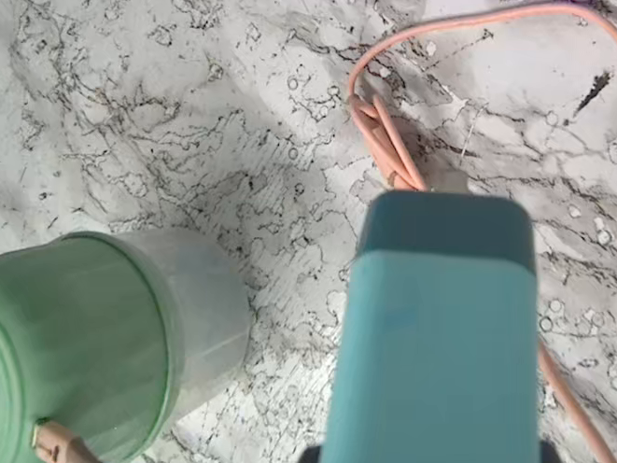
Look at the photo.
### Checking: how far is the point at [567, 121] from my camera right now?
It's about 23.3 centimeters away.

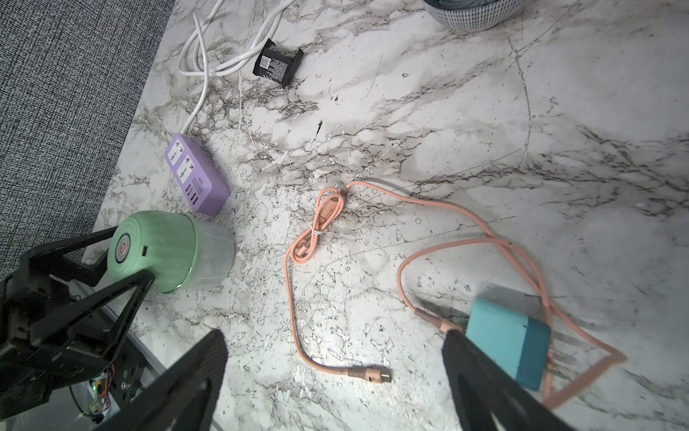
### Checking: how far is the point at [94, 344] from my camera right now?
It's about 21.7 centimeters away.

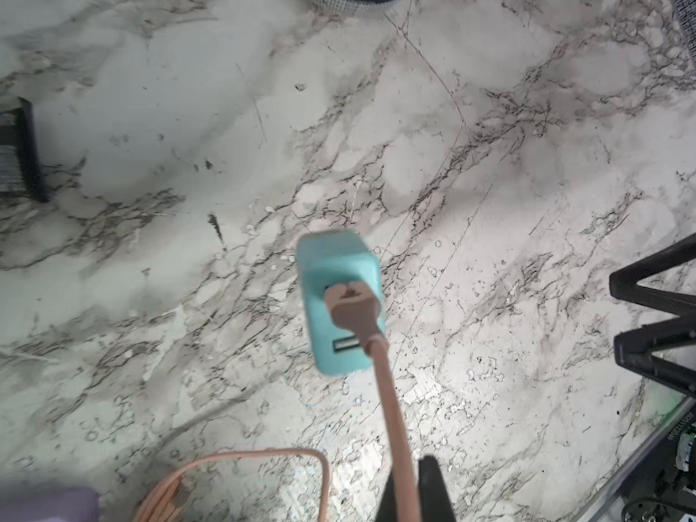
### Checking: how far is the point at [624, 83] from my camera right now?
It's about 35.2 centimeters away.

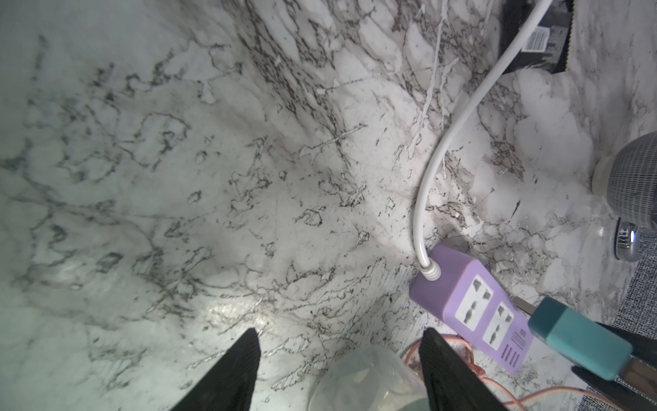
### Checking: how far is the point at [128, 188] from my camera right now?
It's about 9.1 centimeters away.

